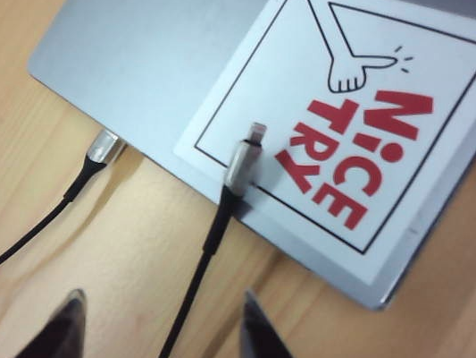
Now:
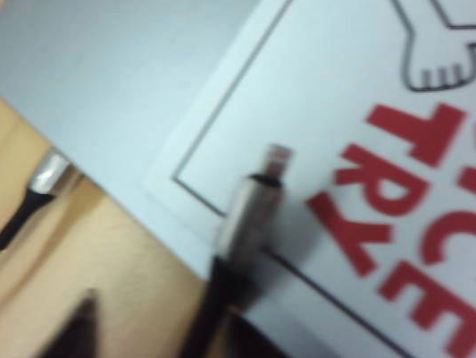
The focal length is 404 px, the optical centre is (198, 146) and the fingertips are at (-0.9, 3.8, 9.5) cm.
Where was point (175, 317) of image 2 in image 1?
[196, 236]
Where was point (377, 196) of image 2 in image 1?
[312, 150]
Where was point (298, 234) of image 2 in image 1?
[270, 174]
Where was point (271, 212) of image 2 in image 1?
[255, 160]
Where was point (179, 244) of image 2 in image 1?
[200, 185]
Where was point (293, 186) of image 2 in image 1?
[267, 147]
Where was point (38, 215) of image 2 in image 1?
[94, 178]
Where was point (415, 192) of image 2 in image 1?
[332, 147]
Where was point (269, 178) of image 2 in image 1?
[253, 141]
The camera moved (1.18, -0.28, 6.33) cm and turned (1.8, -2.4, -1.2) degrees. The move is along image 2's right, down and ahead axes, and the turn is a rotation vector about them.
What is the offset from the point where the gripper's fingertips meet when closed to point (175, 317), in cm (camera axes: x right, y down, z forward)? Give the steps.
In image 1: (196, 236)
Lens distortion: small
Without the rotation = (196, 236) rotated by (-1.8, 2.4, 1.2) degrees = (211, 250)
Shift in y = 250 - 317 = -67 px
Pixels from centre = 250 - 146 = 104 px
Depth = (focal length * move down - pixels from centre * move ahead) / shift = (404 * (-0.28) - 104 * 6.33) / (-67) = (-113.12 - 658.32) / (-67) = -771.44 / (-67) = 11.5 cm
Right of the camera = (x - centre x) * depth / focal length = (175 - 198) * 11.5 / 404 = -0.7 cm
Down from the camera = (y - centre y) * depth / focal length = (317 - 146) * 11.5 / 404 = 4.9 cm
Offset = (right, down, depth) - fingertips = (-0.7, 4.9, 11.5) - (-0.9, 3.8, 9.5) = (0.2, 1.1, 2.0) cm
Between the fingers? no
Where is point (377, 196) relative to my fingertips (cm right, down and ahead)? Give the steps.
In image 1: (312, 150)
Lens distortion: small
Without the rotation = (312, 150) rotated by (-1.8, 2.4, 1.2) degrees = (330, 165)
Shift in x = 330 - 377 = -47 px
Pixels from centre = 330 - 198 = 132 px
Depth = (focal length * move right - pixels from centre * move ahead) / shift = (404 * 1.18 - 132 * 6.33) / (-47) = (476.72 - 835.56) / (-47) = -358.84 / (-47) = 7.6 cm
Right of the camera = (x - centre x) * depth / focal length = (377 - 198) * 7.6 / 404 = 3.4 cm
Down from the camera = (y - centre y) * depth / focal length = (196 - 146) * 7.6 / 404 = 0.9 cm
Offset = (right, down, depth) - fingertips = (3.4, 0.9, 7.6) - (-0.9, 3.8, 9.5) = (4.3, -2.9, -1.9) cm
Between the fingers? no
